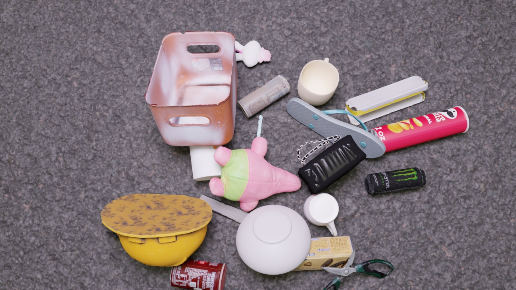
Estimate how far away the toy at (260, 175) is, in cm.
89.9
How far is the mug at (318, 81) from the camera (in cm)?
94.7
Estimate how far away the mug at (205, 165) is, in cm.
93.0
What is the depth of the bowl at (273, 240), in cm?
85.4
